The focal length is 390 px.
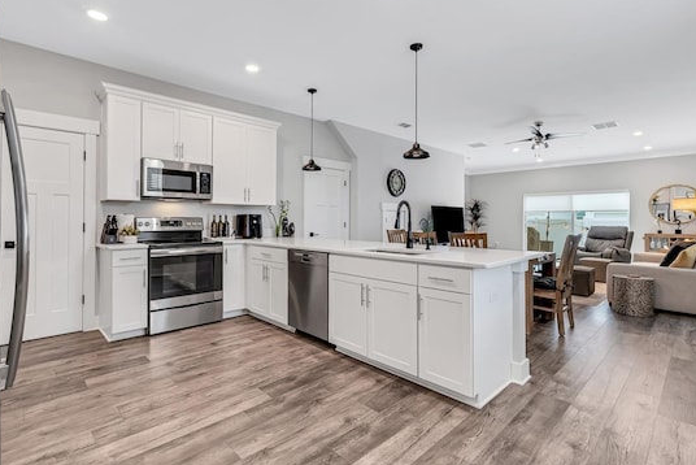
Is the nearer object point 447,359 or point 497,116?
point 447,359

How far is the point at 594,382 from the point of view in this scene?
2.76m

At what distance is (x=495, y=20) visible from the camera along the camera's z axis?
2.91 metres

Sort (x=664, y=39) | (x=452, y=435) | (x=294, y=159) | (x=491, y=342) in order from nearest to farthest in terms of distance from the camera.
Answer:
1. (x=452, y=435)
2. (x=491, y=342)
3. (x=664, y=39)
4. (x=294, y=159)

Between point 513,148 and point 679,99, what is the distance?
10.6 ft

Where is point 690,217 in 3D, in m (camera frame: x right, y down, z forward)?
(6.90, -0.32, 7.98)

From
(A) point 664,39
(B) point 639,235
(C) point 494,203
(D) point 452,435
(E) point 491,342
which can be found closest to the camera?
(D) point 452,435

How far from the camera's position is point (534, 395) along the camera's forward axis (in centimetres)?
255

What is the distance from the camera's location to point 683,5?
106 inches

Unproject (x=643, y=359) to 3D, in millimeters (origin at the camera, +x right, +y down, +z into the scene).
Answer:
(2371, 1011, 3216)

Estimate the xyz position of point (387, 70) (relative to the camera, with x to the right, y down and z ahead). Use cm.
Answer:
(40, -167, 392)

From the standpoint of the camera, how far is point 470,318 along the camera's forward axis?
7.56ft

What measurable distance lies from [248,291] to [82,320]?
63.1 inches

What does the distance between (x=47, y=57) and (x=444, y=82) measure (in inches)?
155

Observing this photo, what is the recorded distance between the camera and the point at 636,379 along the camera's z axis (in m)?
2.81

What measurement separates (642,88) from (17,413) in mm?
6224

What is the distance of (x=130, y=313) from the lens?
3525mm

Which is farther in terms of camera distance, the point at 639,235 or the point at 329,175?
the point at 639,235

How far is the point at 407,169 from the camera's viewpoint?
7.30 m

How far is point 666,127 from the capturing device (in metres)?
6.11

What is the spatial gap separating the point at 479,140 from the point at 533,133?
1.11 metres

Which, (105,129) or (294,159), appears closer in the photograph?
(105,129)

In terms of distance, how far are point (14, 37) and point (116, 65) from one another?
79 cm
